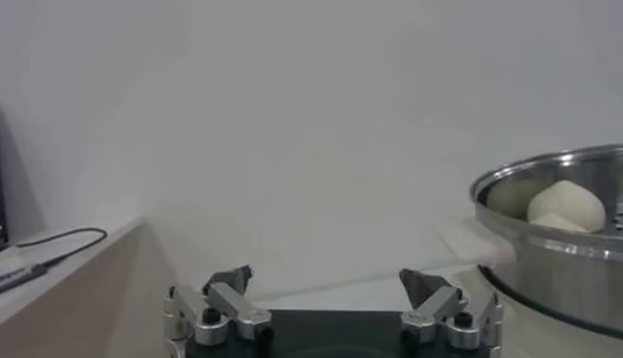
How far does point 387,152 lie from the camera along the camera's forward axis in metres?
0.642

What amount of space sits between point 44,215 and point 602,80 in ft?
3.184

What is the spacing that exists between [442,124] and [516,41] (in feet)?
0.564

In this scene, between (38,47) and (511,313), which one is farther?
(38,47)

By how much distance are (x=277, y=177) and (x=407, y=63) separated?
28.2 cm

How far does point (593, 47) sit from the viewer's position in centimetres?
60.1

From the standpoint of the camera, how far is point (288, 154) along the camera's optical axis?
64.3 centimetres

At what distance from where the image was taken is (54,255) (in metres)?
0.487

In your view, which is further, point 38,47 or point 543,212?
point 38,47

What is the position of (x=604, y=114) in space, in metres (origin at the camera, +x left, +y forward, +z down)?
(-0.483, 0.622, -0.106)

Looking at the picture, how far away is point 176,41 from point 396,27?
35.1 cm

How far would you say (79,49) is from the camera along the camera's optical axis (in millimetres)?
613

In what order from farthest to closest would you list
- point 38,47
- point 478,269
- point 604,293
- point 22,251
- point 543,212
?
point 38,47
point 22,251
point 543,212
point 478,269
point 604,293

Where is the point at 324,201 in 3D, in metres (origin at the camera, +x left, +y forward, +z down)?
(-0.023, 0.660, 0.039)

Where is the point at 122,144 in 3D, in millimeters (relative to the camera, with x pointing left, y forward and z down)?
(319, 643, -58)

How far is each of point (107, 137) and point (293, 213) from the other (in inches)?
13.33

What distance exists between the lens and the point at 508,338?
0.345 meters

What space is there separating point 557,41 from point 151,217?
73.2cm

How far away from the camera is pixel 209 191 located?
657mm

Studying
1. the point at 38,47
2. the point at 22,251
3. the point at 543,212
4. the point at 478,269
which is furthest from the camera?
the point at 38,47

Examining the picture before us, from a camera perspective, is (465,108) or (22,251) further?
(465,108)

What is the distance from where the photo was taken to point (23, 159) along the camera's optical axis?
2.142 feet

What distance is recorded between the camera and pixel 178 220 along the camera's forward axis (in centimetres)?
66.8
